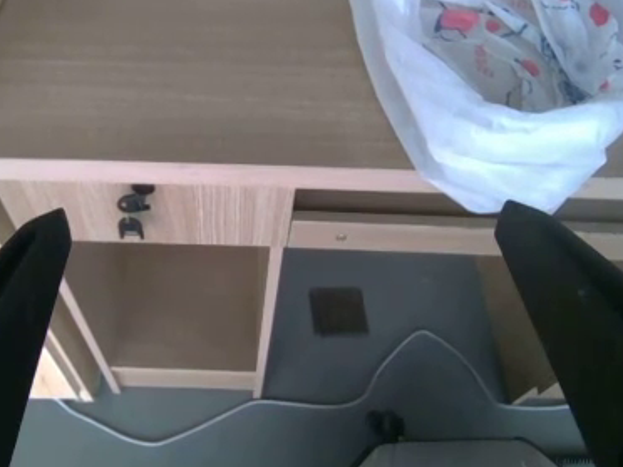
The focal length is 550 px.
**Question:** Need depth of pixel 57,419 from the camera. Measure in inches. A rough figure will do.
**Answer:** Looks like 38 in.

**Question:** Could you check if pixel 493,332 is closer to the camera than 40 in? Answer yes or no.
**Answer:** no

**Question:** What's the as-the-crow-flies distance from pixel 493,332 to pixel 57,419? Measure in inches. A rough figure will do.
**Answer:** approx 35 in

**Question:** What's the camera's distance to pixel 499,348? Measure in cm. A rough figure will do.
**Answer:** 116 cm, roughly.

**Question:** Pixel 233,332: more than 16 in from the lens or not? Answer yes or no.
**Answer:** yes

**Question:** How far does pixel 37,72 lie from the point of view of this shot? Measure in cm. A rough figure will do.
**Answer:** Approximately 50 cm.

